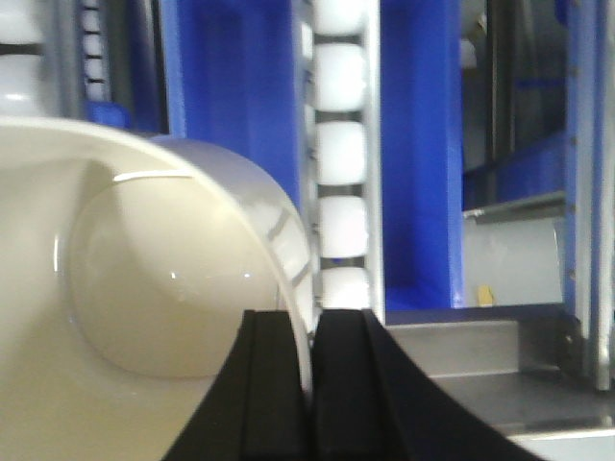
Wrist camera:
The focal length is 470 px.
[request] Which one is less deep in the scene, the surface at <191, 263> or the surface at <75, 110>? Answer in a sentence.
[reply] Measured from the camera, the closer of the surface at <191, 263> and the surface at <75, 110> is the surface at <191, 263>.
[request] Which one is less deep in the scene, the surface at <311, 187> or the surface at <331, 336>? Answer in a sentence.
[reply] Measured from the camera, the closer of the surface at <311, 187> and the surface at <331, 336> is the surface at <331, 336>.
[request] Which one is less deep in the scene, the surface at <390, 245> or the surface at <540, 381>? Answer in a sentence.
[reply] Measured from the camera, the closer of the surface at <390, 245> and the surface at <540, 381> is the surface at <540, 381>.
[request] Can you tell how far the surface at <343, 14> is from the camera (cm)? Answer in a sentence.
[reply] Looking through the camera, the surface at <343, 14> is about 23.6 centimetres away.
